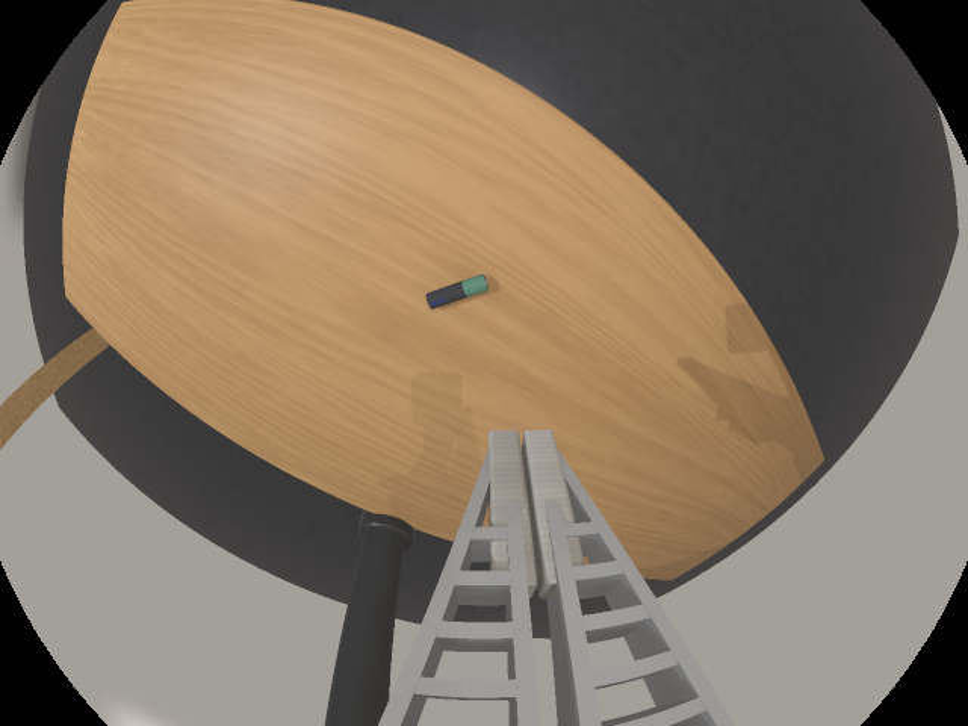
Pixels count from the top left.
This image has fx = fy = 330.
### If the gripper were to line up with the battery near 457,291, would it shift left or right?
Left, no doubt.

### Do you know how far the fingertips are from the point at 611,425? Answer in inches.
Around 12 inches to the point at 611,425.

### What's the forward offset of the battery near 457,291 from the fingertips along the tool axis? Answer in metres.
About 0.19 metres.

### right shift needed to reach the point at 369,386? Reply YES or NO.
NO

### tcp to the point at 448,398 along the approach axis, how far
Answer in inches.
Roughly 8 inches ahead of the tips.

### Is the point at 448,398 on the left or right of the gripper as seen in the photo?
left

